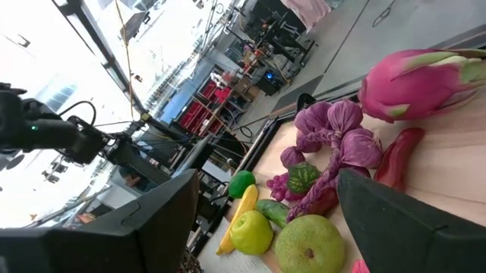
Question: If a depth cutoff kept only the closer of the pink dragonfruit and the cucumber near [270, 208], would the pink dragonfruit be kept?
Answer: yes

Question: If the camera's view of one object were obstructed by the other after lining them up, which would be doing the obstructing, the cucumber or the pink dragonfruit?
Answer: the pink dragonfruit

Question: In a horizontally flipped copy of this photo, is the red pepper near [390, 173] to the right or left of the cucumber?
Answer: left

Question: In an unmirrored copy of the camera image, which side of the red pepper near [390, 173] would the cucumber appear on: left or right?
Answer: left

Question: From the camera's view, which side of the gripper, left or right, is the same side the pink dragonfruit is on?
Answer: right

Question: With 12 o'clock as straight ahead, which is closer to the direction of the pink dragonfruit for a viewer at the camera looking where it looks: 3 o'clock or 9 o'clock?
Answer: 3 o'clock

